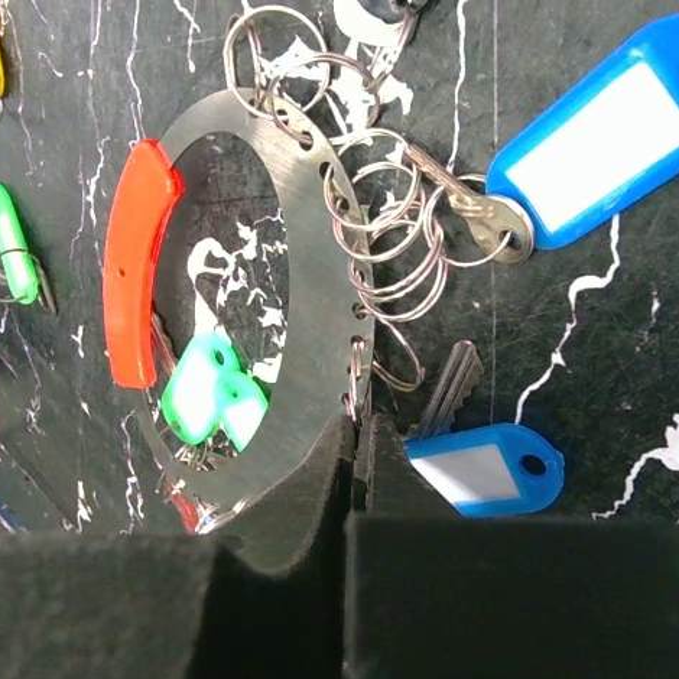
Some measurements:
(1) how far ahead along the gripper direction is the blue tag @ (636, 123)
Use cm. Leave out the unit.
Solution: 1.0
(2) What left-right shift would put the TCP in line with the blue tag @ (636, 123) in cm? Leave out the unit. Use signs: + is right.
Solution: 4.7
